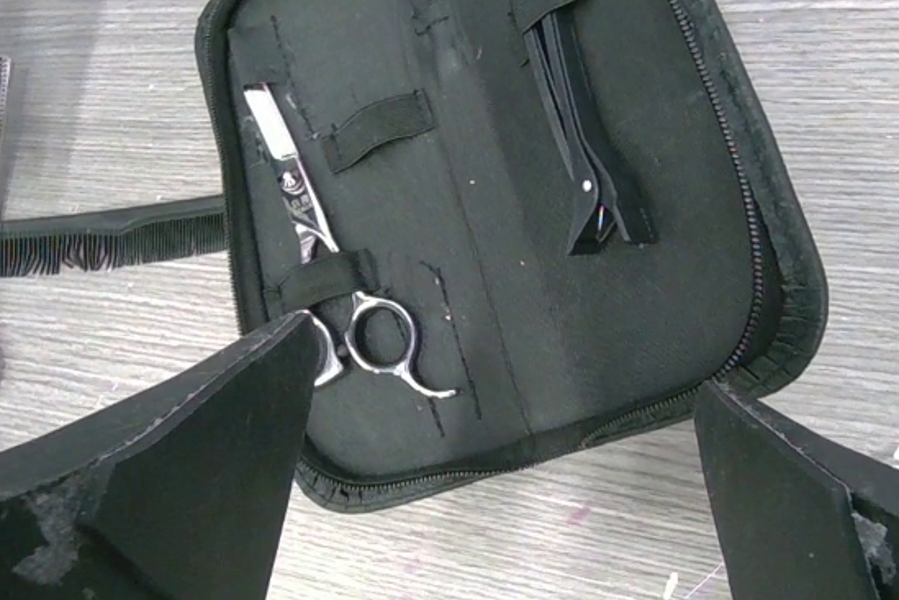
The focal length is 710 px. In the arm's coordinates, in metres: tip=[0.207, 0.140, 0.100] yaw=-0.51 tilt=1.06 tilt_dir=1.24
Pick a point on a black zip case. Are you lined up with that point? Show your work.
Black zip case: at (416, 27)
Going straight down, the gripper lands at: (575, 405)
Error right in the picture ~ -0.057 m
Error up in the picture ~ 0.138 m
Picture right, in the arm's axes = (cos(yaw), sin(yaw)) = (cos(-0.51), sin(-0.51)) = (0.873, -0.488)
Picture up, in the arm's axes = (-sin(yaw), cos(yaw)) = (0.488, 0.873)
Move = error right * picture right + error up * picture up = -0.057 * (0.873, -0.488) + 0.138 * (0.488, 0.873) = (0.018, 0.148) m
Target = tip + move = (0.207, 0.140) + (0.018, 0.148) = (0.225, 0.288) m
Length of the move = sqrt(0.018**2 + 0.148**2) = 0.149 m
Lined up (within 0.02 m)? 0.149 >= 0.02, so no
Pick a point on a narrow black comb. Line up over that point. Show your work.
Narrow black comb: at (146, 233)
Going straight down, the gripper lands at: (575, 405)
Error right in the picture ~ -0.178 m
Error up in the picture ~ 0.071 m
Picture right, in the arm's axes = (cos(yaw), sin(yaw)) = (cos(-0.51), sin(-0.51)) = (0.873, -0.488)
Picture up, in the arm's axes = (-sin(yaw), cos(yaw)) = (0.488, 0.873)
Move = error right * picture right + error up * picture up = -0.178 * (0.873, -0.488) + 0.071 * (0.488, 0.873) = (-0.121, 0.149) m
Target = tip + move = (0.207, 0.140) + (-0.121, 0.149) = (0.086, 0.289) m
Length of the move = sqrt((-0.121)**2 + 0.149**2) = 0.192 m
Already lined up (within 0.02 m)? 0.192 >= 0.02, so no
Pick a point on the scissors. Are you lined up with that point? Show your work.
Scissors: at (295, 187)
Going straight down, the gripper lands at: (575, 405)
Error right in the picture ~ -0.100 m
Error up in the picture ~ 0.079 m
Picture right, in the arm's axes = (cos(yaw), sin(yaw)) = (cos(-0.51), sin(-0.51)) = (0.873, -0.488)
Picture up, in the arm's axes = (-sin(yaw), cos(yaw)) = (0.488, 0.873)
Move = error right * picture right + error up * picture up = -0.100 * (0.873, -0.488) + 0.079 * (0.488, 0.873) = (-0.049, 0.118) m
Target = tip + move = (0.207, 0.140) + (-0.049, 0.118) = (0.158, 0.258) m
Length of the move = sqrt((-0.049)**2 + 0.118**2) = 0.128 m
Lined up (within 0.02 m)? 0.128 >= 0.02, so no
